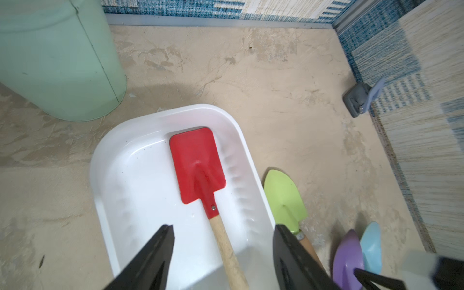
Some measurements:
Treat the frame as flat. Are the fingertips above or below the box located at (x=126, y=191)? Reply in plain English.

The fingertips appear below the box located at (x=126, y=191) in the frame.

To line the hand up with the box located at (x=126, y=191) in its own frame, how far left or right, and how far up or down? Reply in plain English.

It's 12.2 centimetres left and 5.5 centimetres down in the gripper's frame.

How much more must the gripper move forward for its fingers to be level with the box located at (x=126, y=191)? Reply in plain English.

Approximately 9.1 centimetres.

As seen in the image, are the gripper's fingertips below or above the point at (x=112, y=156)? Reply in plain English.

In the image, the gripper's fingertips are below the point at (x=112, y=156).

